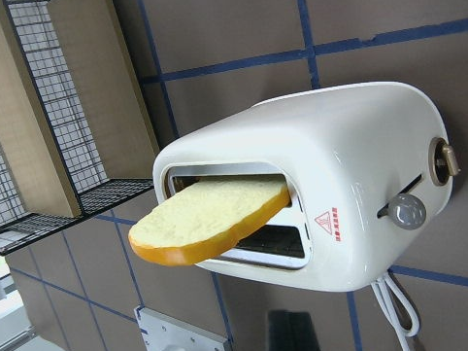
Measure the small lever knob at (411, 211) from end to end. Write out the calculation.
Real size ≈ 2.3 cm
Opposite edges: (387, 211), (425, 211)
Apparent size = 425 - 387 = 38 px
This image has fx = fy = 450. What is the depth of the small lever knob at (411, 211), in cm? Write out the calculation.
Distance from the camera = focal length · real size / apparent size = 450 · 2.3 / 38 = 27.2 cm
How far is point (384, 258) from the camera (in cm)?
30.8
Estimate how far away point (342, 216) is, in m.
0.29
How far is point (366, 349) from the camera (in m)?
0.55
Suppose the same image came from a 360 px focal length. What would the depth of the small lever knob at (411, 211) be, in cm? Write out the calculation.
Distance from the camera = focal length · real size / apparent size = 360 · 2.3 / 38 = 21.8 cm
